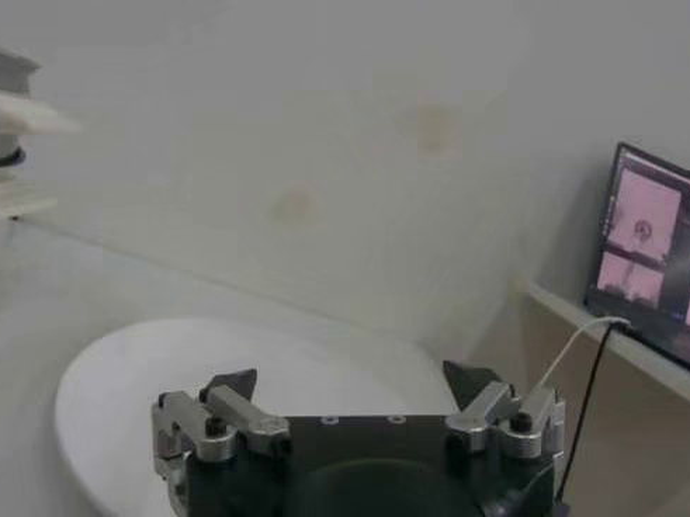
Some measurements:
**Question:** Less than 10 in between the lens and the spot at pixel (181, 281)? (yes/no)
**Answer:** No.

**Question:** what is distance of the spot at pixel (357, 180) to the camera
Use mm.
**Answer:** 689 mm.

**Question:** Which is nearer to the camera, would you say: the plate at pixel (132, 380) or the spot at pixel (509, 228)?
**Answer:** The plate at pixel (132, 380).

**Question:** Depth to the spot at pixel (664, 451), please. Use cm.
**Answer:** 87.2 cm.

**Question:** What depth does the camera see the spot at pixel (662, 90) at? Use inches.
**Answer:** 28.8 in.

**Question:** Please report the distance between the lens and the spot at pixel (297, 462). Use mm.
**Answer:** 140 mm.

